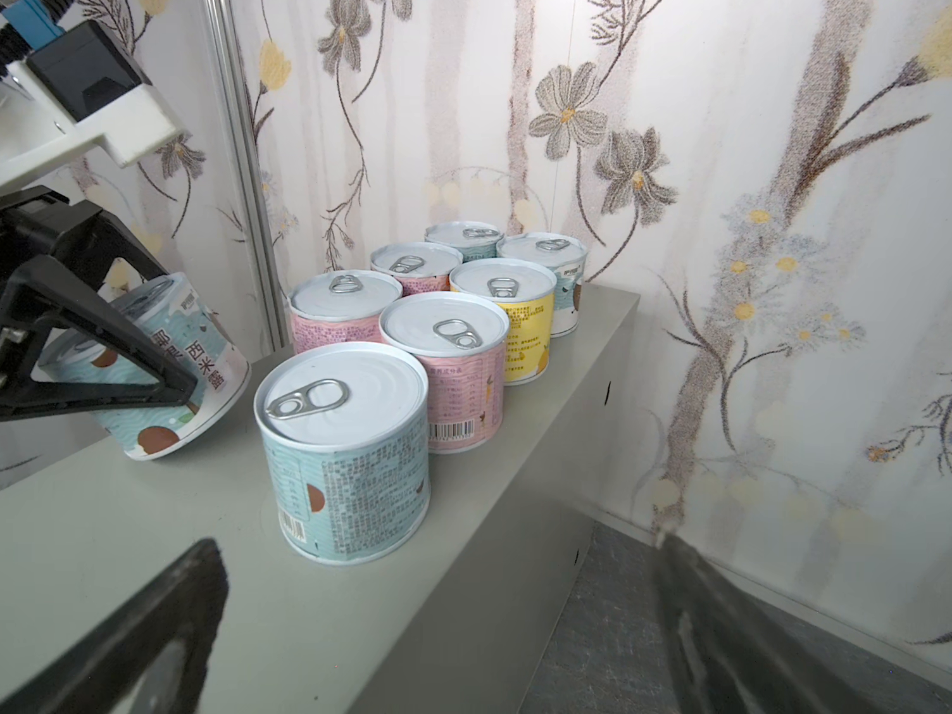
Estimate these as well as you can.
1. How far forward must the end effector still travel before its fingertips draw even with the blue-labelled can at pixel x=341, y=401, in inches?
Approximately 3.5 inches
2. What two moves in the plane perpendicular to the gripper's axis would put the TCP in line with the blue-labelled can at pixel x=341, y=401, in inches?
Left by 1.5 inches and down by 1.0 inches
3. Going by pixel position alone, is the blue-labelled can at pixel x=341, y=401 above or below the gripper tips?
Above
